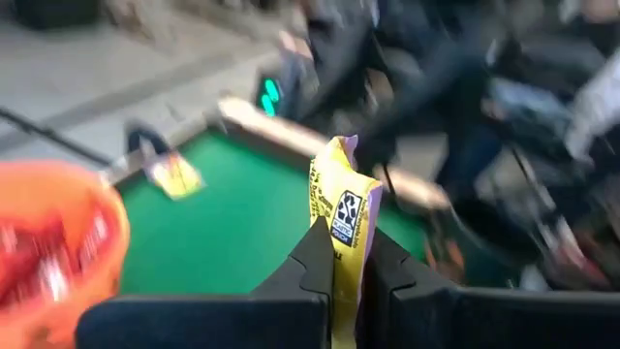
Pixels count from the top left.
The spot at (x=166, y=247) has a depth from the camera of 45.5 centimetres.
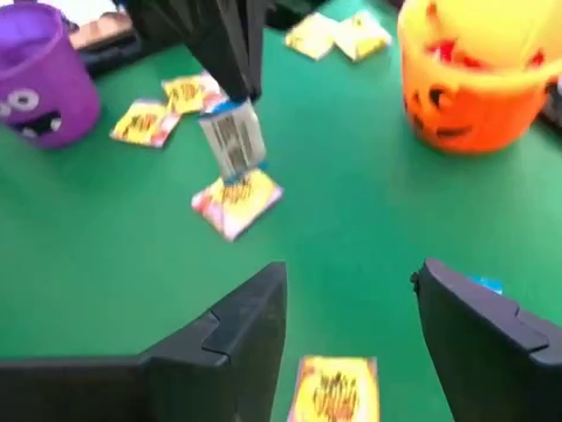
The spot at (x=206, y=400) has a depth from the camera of 4.8 centimetres.
